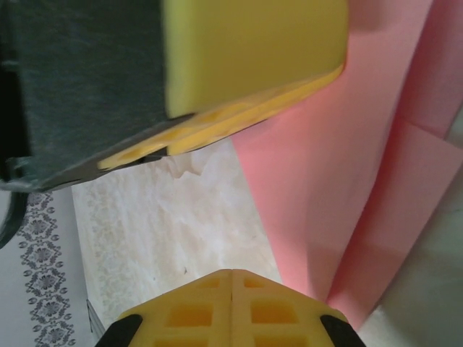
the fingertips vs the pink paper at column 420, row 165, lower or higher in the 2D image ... lower
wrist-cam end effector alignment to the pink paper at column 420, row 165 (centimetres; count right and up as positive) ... 5, 4
